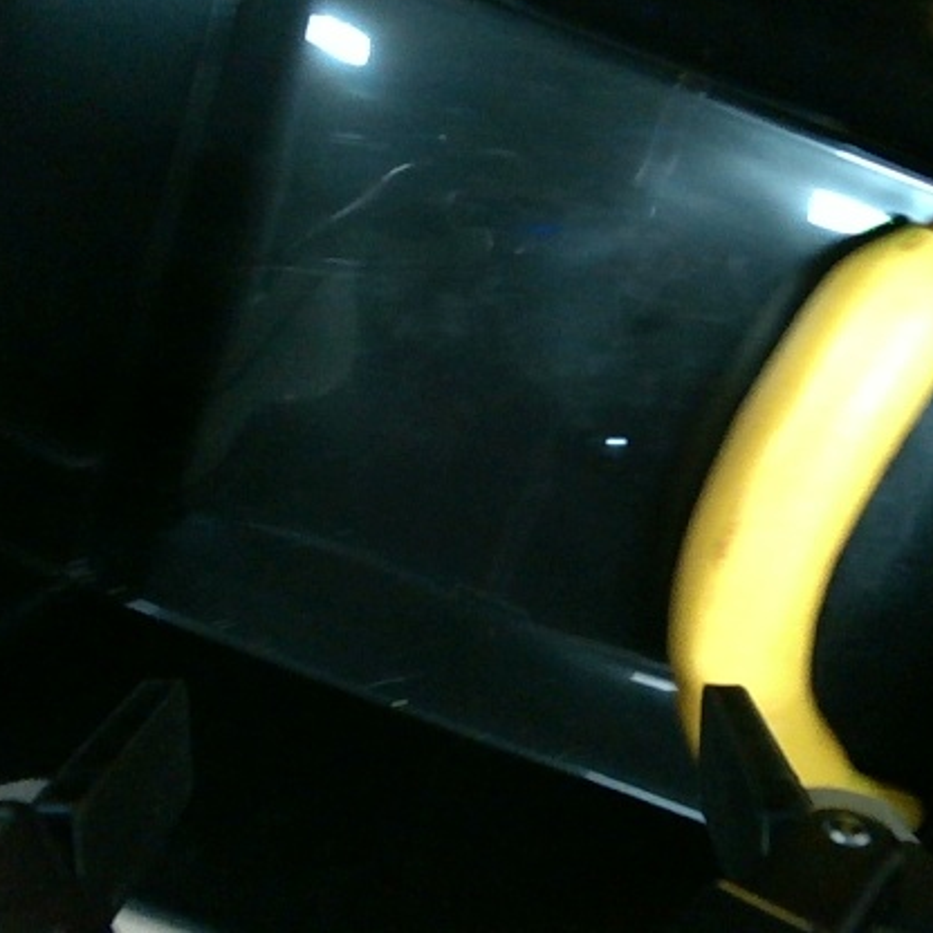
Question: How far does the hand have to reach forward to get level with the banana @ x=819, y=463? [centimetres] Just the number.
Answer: 6.5

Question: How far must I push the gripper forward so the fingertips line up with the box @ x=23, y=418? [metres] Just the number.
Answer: 0.070

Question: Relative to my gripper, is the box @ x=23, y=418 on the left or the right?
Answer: left

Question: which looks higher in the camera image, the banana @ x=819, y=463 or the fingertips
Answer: the banana @ x=819, y=463

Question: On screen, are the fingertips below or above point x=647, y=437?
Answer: below

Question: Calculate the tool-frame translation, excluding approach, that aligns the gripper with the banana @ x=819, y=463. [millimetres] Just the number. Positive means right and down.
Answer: 94, -42

